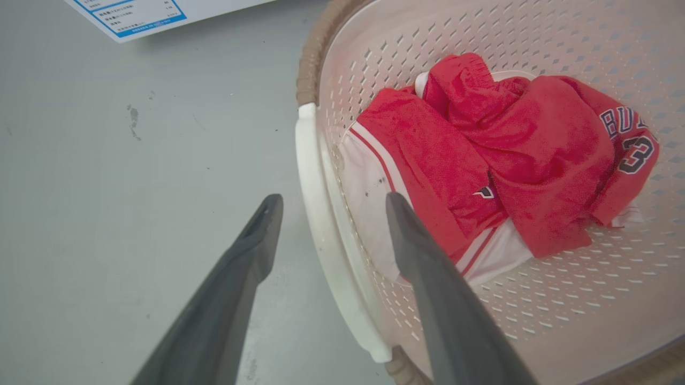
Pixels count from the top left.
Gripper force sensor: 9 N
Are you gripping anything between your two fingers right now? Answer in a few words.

No, nothing is gripped.

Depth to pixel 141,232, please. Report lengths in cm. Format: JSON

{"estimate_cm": 28.1}

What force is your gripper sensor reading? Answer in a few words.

9 N

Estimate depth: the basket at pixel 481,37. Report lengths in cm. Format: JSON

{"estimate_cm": 22.3}

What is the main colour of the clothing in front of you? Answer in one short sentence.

The clothing is mainly red.

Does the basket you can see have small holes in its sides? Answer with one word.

Yes

